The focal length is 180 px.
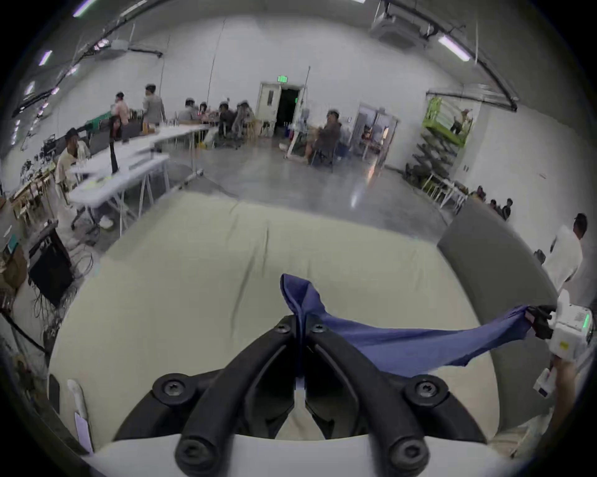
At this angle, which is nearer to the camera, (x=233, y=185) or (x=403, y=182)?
(x=233, y=185)

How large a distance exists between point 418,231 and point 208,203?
9.597 ft

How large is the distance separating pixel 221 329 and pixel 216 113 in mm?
4982

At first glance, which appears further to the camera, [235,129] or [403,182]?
[403,182]

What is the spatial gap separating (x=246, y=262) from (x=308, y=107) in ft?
20.997

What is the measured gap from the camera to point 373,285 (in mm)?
702

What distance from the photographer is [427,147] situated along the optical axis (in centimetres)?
460.1

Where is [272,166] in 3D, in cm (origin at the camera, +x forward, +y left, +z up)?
(314.8, 50.2, 137.2)

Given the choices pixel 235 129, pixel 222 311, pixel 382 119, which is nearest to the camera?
pixel 222 311

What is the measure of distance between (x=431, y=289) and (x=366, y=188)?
3045mm

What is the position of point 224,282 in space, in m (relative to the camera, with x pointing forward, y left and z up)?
(0.573, 0.258, -0.153)

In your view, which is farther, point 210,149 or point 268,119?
point 268,119

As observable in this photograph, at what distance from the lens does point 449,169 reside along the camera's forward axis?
15.446ft

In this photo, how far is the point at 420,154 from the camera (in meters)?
5.337

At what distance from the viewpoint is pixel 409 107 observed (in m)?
4.543

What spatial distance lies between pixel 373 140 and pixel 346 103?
5.650 feet

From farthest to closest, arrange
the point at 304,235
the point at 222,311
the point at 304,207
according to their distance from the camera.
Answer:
1. the point at 304,207
2. the point at 304,235
3. the point at 222,311

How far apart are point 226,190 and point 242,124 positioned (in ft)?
8.795

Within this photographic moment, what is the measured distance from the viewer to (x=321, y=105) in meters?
4.957

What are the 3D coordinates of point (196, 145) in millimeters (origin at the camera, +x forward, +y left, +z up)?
(3572, 2584, 2358)

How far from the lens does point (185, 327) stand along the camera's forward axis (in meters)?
0.416

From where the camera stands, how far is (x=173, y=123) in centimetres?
367.0

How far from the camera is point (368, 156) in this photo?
238.26 inches
